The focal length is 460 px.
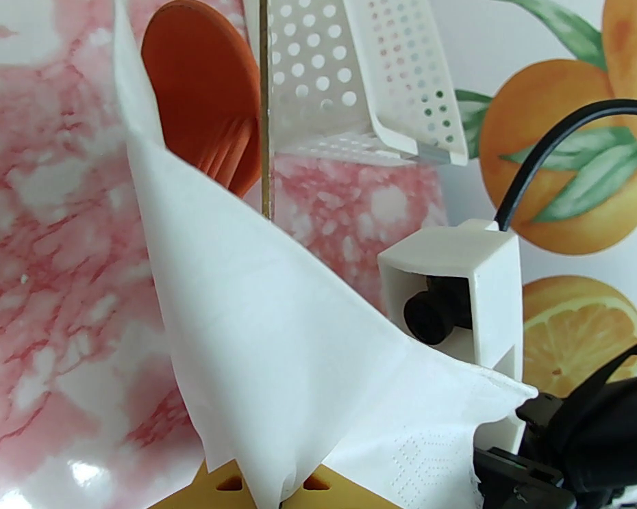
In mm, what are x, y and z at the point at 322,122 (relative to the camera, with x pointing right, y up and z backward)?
(4, 77, -265)

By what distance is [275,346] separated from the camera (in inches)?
2.83

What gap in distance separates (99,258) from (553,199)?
1.895 ft

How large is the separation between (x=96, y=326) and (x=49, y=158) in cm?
7.7

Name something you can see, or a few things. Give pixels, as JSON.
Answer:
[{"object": "orange spoon", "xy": [194, 75]}, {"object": "knife", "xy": [264, 101]}]

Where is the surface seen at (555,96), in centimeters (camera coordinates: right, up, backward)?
(32.4, 20.8, -53.0)

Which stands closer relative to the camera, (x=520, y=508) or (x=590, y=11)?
(x=520, y=508)

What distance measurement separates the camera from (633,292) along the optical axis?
53.8cm

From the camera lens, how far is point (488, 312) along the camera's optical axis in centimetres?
13.5

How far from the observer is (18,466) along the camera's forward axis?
0.460 ft

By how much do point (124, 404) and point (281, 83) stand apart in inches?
8.26

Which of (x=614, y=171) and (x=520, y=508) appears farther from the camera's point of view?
(x=614, y=171)

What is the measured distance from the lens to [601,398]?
6.93 inches

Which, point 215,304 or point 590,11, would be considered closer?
point 215,304

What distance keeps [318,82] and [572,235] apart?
478 millimetres

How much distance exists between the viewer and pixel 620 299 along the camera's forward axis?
553 mm

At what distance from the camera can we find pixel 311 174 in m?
0.340

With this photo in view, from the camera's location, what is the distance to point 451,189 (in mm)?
647
